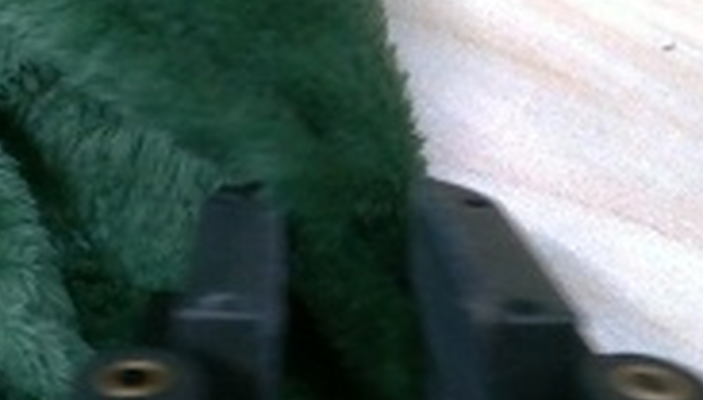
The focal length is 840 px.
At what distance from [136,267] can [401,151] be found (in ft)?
0.10

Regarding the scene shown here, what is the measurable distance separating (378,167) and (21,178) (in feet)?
0.12

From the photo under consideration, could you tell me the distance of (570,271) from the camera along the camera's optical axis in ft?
0.40

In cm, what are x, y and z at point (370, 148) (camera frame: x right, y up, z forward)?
(0.2, 0.6, 8.9)

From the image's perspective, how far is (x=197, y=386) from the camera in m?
0.06

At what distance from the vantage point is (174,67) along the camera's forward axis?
0.08 m

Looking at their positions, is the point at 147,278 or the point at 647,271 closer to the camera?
the point at 147,278

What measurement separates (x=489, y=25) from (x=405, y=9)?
0.046 ft

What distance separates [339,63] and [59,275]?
0.118 ft

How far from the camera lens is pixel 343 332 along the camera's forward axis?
0.08 metres

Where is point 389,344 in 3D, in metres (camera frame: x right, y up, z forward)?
(0.004, -0.014, 0.086)

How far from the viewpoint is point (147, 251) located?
3.38 inches

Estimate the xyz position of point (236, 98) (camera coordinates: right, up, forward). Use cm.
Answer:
(-1.2, 1.0, 8.2)

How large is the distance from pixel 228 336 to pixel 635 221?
7.8 cm

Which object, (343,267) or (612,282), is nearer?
(343,267)

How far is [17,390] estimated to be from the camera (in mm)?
75

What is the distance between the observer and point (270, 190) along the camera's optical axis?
8.3cm

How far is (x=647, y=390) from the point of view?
68 millimetres

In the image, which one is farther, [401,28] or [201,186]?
[401,28]

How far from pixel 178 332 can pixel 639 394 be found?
37 mm

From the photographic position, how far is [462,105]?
13.3 cm
